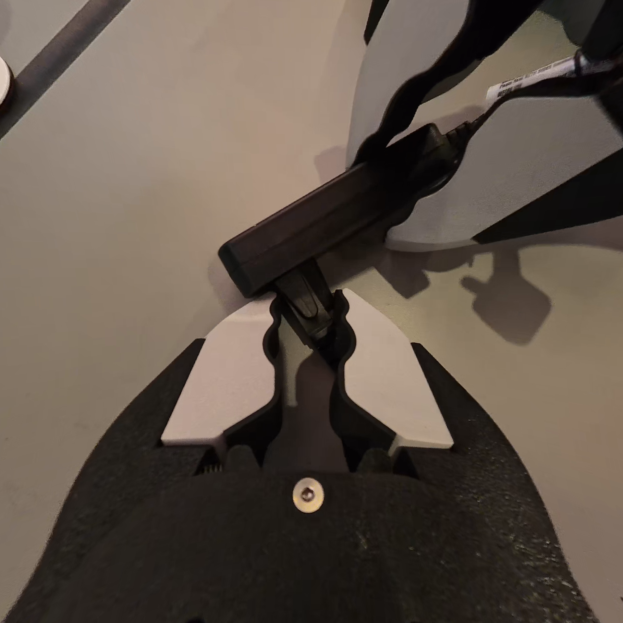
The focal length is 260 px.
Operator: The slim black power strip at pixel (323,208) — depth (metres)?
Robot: 0.112 m
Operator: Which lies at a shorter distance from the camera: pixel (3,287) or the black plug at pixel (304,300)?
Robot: the black plug at pixel (304,300)
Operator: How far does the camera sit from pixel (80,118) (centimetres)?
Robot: 16.5 cm
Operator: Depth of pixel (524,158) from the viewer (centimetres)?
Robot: 7.1 cm
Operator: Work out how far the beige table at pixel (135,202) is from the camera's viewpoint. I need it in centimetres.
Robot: 15.6 cm
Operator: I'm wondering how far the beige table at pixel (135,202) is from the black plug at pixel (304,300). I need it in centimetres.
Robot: 12.4 cm
